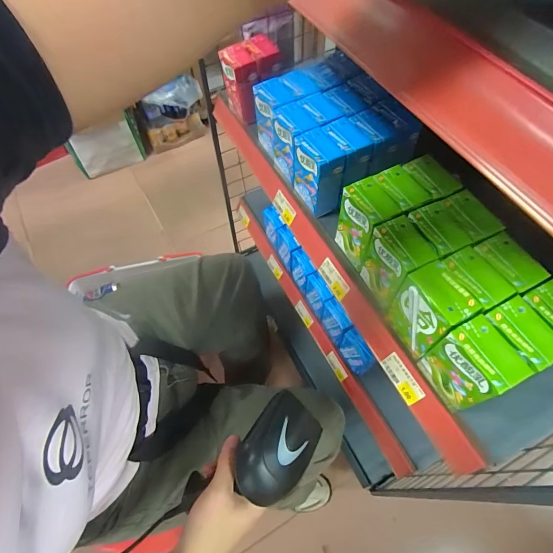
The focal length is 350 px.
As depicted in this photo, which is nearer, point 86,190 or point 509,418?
point 509,418

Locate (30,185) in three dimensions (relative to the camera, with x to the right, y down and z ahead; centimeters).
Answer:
(-110.3, -40.9, 159.3)

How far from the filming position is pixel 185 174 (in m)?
1.627

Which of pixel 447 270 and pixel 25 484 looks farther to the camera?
pixel 447 270

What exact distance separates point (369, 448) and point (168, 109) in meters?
1.510

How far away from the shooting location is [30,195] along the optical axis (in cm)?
158.4

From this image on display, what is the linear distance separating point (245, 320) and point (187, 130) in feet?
3.827

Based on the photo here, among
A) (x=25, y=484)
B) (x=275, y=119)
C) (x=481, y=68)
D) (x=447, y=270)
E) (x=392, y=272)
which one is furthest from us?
(x=275, y=119)

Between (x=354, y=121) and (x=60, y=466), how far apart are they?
49.2 cm

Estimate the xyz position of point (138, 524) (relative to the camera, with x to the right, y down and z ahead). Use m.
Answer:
(-0.186, 0.335, 0.479)

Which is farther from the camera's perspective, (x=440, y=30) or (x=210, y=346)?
(x=210, y=346)

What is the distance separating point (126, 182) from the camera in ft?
5.252

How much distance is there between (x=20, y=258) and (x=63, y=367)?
0.085 m

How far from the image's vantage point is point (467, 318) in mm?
335

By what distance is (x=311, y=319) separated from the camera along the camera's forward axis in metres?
0.783

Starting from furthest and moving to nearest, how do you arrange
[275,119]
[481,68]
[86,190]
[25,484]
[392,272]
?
[86,190] > [275,119] > [392,272] > [25,484] > [481,68]

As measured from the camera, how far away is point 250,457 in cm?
33.4

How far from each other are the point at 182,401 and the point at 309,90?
1.654 ft

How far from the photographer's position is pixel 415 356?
418 mm

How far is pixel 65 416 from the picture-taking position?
26.4 cm

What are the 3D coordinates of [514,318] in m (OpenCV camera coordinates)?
(0.224, 0.039, 0.334)

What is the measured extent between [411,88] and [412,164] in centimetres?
25.0

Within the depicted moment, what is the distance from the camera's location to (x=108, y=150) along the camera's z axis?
5.064 ft
